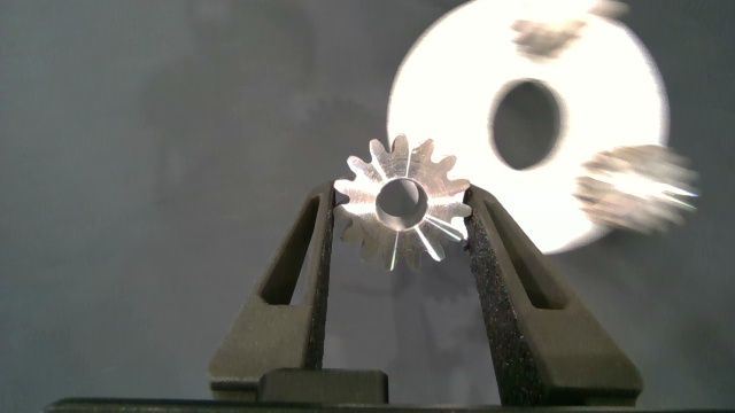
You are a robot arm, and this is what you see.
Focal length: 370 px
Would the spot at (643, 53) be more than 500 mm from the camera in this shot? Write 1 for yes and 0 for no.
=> 0
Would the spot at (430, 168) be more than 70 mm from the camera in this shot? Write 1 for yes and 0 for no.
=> 1
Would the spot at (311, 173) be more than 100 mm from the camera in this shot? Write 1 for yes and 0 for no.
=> 1
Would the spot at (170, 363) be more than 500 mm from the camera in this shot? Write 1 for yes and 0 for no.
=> 0
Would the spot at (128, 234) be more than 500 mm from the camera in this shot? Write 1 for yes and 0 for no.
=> 0
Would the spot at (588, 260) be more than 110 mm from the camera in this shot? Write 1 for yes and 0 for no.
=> 1
